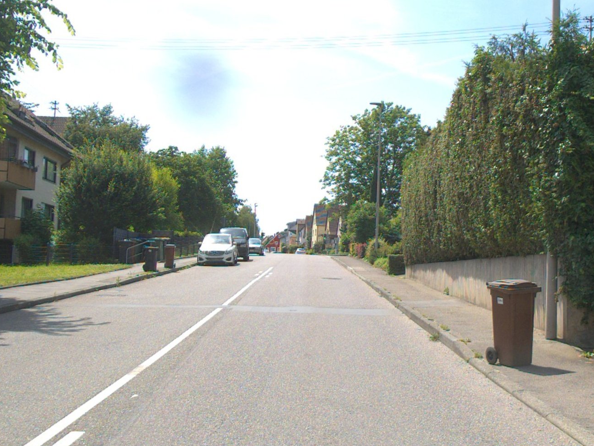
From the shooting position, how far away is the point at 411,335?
1160 cm

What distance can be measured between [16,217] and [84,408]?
119 feet

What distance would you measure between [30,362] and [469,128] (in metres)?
8.81

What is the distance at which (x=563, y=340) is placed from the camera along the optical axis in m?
9.82

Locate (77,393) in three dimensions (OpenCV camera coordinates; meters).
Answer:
(-2.06, 1.53, 7.01)

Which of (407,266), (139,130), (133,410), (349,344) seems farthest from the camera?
(139,130)

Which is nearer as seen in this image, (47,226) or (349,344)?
(349,344)

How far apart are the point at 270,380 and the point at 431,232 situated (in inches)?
505

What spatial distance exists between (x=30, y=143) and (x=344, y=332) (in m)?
34.5

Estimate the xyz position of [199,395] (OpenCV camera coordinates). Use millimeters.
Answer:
(-918, 1559, 7020)

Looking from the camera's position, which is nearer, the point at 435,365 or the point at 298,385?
the point at 298,385

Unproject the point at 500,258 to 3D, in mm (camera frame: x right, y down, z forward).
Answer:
(3779, 625, 13475)

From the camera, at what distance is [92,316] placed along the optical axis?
13600 millimetres

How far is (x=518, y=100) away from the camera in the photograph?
10.7 meters

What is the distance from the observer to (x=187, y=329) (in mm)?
11713

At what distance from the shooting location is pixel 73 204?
38.0 meters

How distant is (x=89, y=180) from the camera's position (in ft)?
121

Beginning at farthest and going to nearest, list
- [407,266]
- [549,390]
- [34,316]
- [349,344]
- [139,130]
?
[139,130], [407,266], [34,316], [349,344], [549,390]

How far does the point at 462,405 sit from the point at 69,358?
4.98 m

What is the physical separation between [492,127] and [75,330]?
23.9ft

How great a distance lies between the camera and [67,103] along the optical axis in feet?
216

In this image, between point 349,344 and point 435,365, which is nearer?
point 435,365

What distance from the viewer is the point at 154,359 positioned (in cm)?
904
